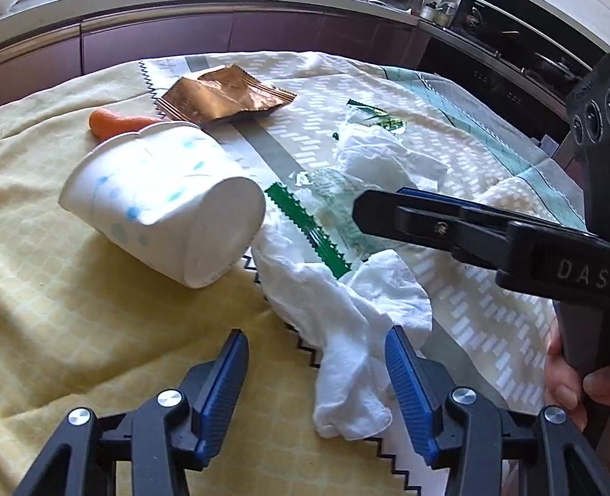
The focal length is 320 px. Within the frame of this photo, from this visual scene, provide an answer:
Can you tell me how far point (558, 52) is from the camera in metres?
1.031

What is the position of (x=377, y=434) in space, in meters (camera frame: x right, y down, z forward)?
(0.030, 0.078, 0.117)

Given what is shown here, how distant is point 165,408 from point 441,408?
7.3cm

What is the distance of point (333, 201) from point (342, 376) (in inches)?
3.68

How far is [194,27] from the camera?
1.712 ft

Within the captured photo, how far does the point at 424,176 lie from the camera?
0.684 feet

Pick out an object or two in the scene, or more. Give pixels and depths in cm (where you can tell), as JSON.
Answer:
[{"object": "paper cup", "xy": [165, 218], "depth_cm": 11.0}, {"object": "crumpled white tissue", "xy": [344, 323], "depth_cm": 12.6}, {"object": "yellow tablecloth", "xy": [23, 313]}, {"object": "copper foil bag", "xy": [223, 94], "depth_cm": 23.7}, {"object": "stove", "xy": [512, 44], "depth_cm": 110.4}, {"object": "orange scrap", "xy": [113, 122], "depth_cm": 18.6}]

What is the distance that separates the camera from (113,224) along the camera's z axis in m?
0.114

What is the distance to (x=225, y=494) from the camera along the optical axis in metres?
0.089

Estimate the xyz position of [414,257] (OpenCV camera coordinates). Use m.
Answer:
(0.063, 0.005, 0.180)

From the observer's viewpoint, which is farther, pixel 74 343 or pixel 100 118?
pixel 100 118

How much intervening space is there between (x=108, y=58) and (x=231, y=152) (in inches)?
17.97

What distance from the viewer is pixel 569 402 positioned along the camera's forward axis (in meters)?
0.108

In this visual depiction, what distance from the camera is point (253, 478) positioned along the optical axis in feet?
0.314

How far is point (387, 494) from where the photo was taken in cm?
10.0

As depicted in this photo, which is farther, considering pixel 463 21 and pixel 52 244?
pixel 463 21

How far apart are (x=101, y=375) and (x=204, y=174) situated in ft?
0.300

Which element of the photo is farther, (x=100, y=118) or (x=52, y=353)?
(x=100, y=118)
